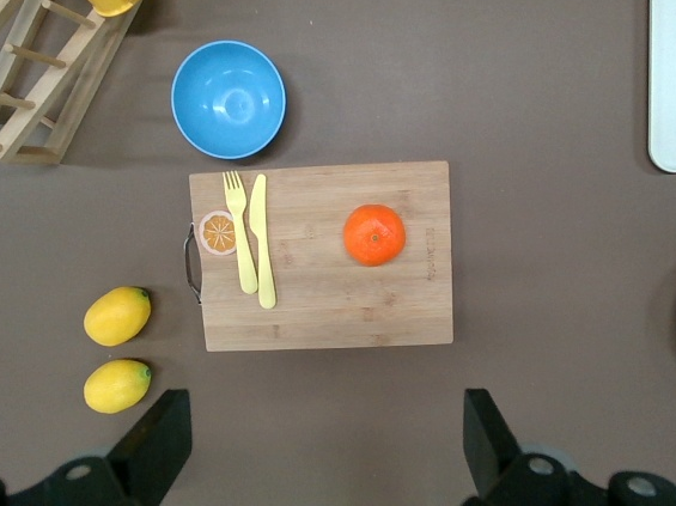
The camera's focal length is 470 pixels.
Report the horizontal and vertical correction that brings the gripper in line with the orange at <372, 236>. In centimeters, please. Answer in a sentence. -> The sideways and vertical offset from the gripper's axis to the orange at <372, 236> is 3 centimetres right and 2 centimetres up.
camera to the orange at <372, 236> distance pls
In centimeters, please. Use a full sentence. -> The camera's distance to the orange at <372, 236> comes out to 53 centimetres.
